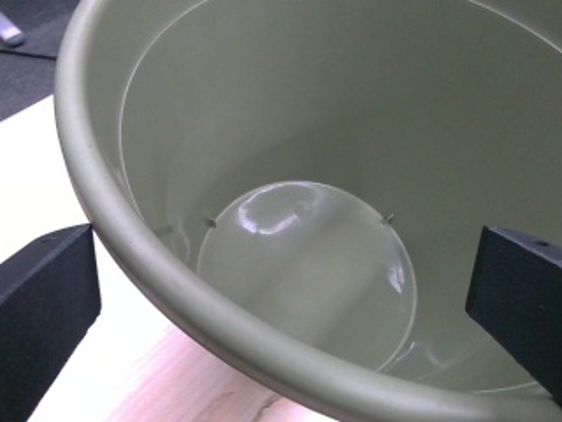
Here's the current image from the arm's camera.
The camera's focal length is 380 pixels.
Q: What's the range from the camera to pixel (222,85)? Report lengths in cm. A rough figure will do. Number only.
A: 19
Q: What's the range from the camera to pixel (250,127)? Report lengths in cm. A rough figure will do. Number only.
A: 20
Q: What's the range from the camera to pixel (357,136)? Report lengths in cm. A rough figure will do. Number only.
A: 21
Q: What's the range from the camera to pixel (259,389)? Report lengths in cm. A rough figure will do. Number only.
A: 25
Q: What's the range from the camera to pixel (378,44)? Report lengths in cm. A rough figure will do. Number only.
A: 20
